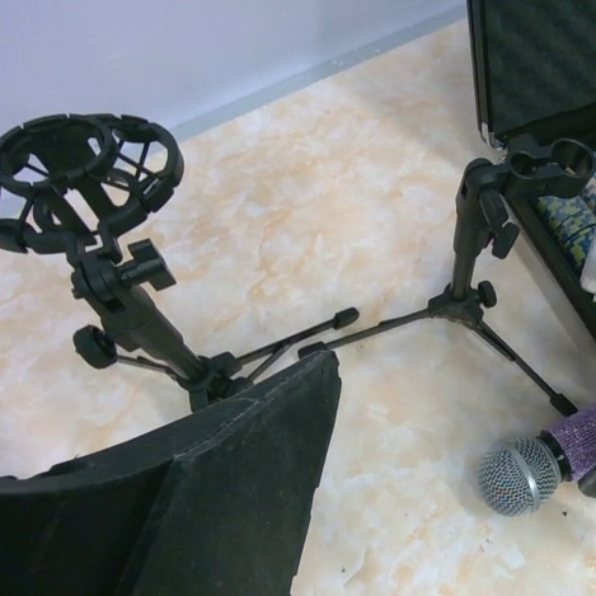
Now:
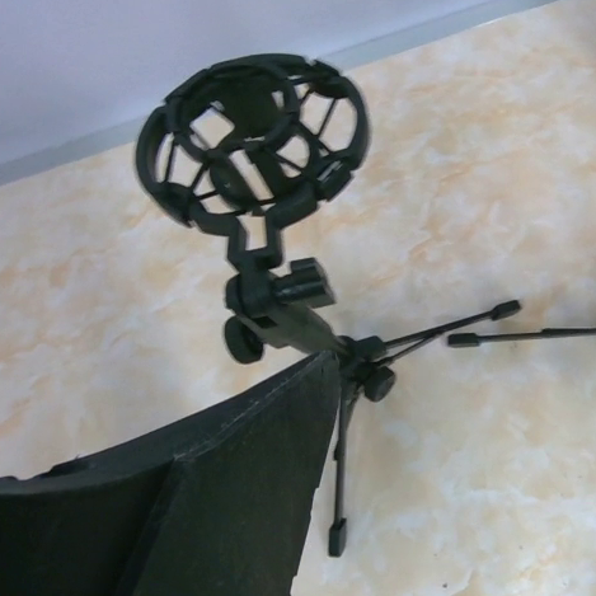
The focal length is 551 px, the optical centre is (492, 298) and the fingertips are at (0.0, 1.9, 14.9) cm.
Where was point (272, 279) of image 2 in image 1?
[114, 266]
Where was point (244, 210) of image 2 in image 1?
[78, 234]
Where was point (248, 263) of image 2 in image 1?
[89, 259]
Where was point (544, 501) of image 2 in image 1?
[417, 468]
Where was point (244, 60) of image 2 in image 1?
[56, 116]
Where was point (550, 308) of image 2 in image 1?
[385, 309]
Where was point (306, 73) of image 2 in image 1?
[116, 122]
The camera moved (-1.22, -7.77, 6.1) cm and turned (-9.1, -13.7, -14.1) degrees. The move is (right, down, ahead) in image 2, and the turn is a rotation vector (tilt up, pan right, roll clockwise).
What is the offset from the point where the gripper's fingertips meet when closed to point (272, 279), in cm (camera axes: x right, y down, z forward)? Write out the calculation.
Match in image 1: (114, 266)
Lens distortion: small
Corrected for the turn = (114, 266) rotated by (9.1, 13.7, 14.1) degrees = (301, 117)
Parallax in y = 117 - 279 = -162 px
Pixels from centre = 117 - 298 = -181 px
Depth = (focal length × move down - pixels from centre × move ahead) / parallax = (551 × (-7.77) - (-181) × 6.1) / (-162) = (-4281.27 - (-1104.1)) / (-162) = -3177.17 / (-162) = 19.6 cm
Right of the camera = (x - centre x) × depth / focal length = (272 - 492) × 19.6 / 551 = -7.8 cm
Down from the camera = (y - centre y) × depth / focal length = (279 - 298) × 19.6 / 551 = -0.7 cm
From the fingertips = (right, down, depth) - fingertips = (-7.8, -0.7, 19.6) - (0.0, 1.9, 14.9) = (-7.8, -2.6, 4.7) cm
Between the fingers? no
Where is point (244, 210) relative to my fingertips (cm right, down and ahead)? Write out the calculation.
Match in image 1: (78, 234)
Lens distortion: small
Corrected for the turn = (78, 234) rotated by (9.1, 13.7, 14.1) degrees = (277, 81)
Parallax in y = 81 - 210 = -129 px
Pixels from centre = 81 - 298 = -217 px
Depth = (focal length × move down - pixels from centre × move ahead) / parallax = (551 × (-7.77) - (-217) × 6.1) / (-129) = (-4281.27 - (-1323.7)) / (-129) = -2957.57 / (-129) = 22.9 cm
Right of the camera = (x - centre x) × depth / focal length = (244 - 492) × 22.9 / 551 = -10.3 cm
Down from the camera = (y - centre y) × depth / focal length = (210 - 298) × 22.9 / 551 = -3.7 cm
From the fingertips = (right, down, depth) - fingertips = (-10.3, -3.7, 22.9) - (0.0, 1.9, 14.9) = (-10.3, -5.6, 8.0) cm
Between the fingers? no
